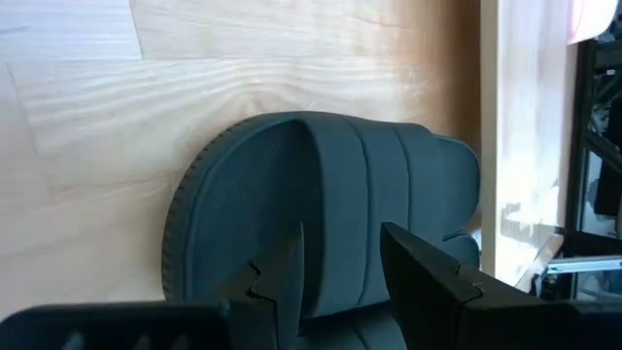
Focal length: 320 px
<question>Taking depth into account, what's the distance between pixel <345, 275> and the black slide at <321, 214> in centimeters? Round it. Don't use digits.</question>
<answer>Three centimetres.</answer>
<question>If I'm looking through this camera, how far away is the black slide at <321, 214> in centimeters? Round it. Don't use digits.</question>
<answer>Fourteen centimetres.</answer>
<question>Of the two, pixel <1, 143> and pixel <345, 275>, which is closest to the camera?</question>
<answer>Pixel <1, 143>.</answer>
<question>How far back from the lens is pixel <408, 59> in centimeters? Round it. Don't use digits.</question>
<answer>Twenty-four centimetres.</answer>
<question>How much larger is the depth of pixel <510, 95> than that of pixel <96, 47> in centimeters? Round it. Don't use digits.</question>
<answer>Fourteen centimetres.</answer>
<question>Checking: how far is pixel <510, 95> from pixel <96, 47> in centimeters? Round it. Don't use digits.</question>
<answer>Twenty-nine centimetres.</answer>
